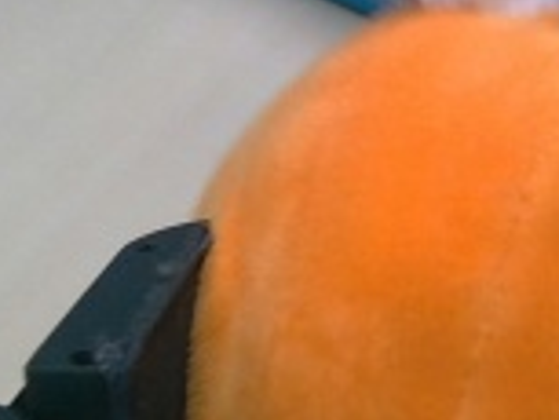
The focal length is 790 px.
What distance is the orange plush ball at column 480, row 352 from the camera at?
0.081 m
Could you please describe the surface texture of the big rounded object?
It looks soft and slightly fuzzy, like plush fabric.
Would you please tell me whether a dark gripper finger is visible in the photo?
Yes, a dark gripper finger is visible at the lower left.
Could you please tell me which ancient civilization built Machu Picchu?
The Inca civilization
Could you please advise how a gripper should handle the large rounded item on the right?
Please close the jaws gently around its sides, as it looks soft and could be squashed.
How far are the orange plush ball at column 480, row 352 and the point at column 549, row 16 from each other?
0.049 m
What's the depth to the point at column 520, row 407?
0.073 m
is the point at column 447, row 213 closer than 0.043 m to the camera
No
